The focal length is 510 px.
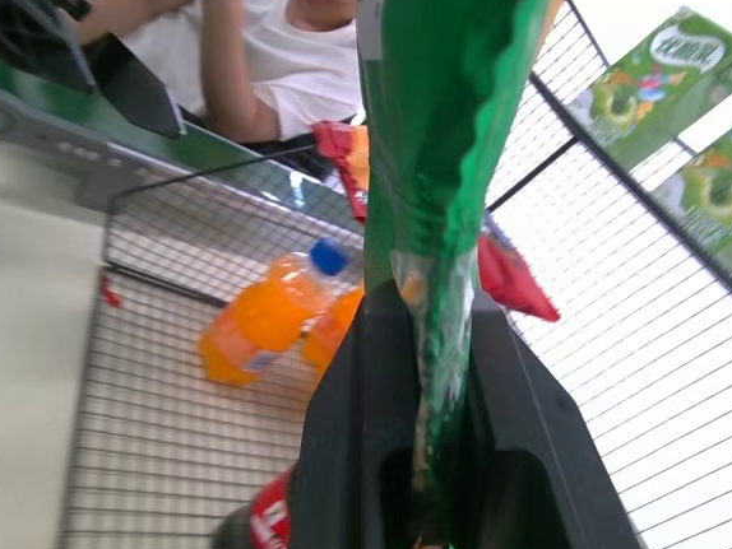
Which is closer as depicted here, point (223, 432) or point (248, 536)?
point (248, 536)

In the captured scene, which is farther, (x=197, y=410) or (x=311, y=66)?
(x=311, y=66)

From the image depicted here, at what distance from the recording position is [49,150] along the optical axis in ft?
1.249

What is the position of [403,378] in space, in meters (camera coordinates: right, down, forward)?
(0.005, 0.014, 0.066)

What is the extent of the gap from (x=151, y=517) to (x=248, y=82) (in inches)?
28.49

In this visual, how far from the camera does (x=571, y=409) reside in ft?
0.208

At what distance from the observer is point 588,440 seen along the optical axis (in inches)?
2.42

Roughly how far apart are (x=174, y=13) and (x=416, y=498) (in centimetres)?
99.7

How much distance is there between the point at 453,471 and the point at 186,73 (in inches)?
38.62

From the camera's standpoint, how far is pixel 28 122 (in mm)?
362

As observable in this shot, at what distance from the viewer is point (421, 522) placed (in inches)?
2.57

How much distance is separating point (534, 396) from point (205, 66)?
86.0 cm

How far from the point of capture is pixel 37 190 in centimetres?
41.8

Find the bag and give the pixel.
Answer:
(443,152)

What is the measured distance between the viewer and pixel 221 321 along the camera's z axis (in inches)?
15.52

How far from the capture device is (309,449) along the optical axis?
61mm

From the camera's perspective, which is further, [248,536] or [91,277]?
[91,277]

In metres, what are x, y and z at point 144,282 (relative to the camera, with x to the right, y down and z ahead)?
(-0.191, 0.007, 0.434)
